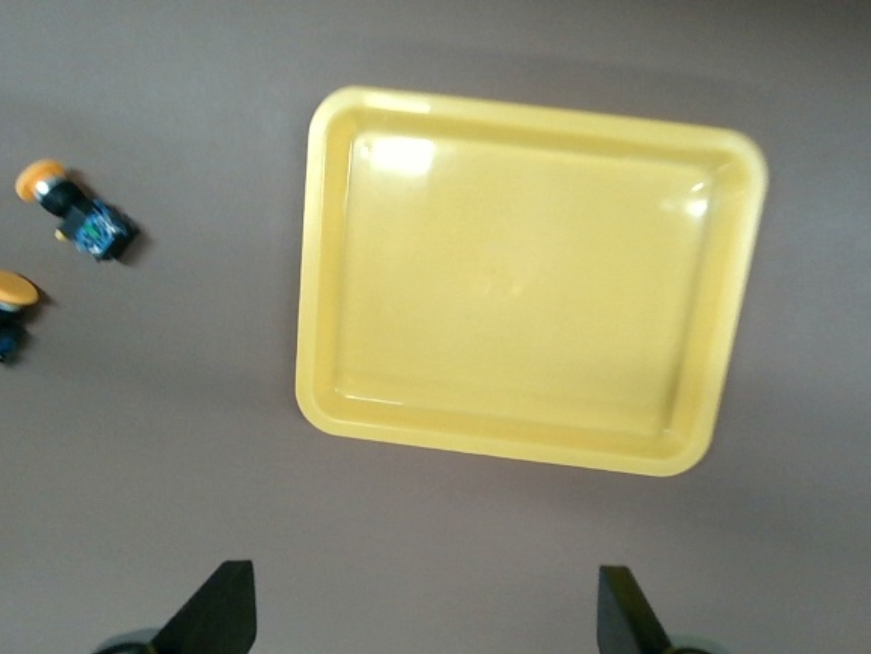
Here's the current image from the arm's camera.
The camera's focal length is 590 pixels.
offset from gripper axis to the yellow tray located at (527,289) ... 6.0 centimetres to the right, 8.4 centimetres up.
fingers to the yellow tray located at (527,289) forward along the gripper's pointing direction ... 31.8 centimetres.
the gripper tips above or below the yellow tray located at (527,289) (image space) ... Below.
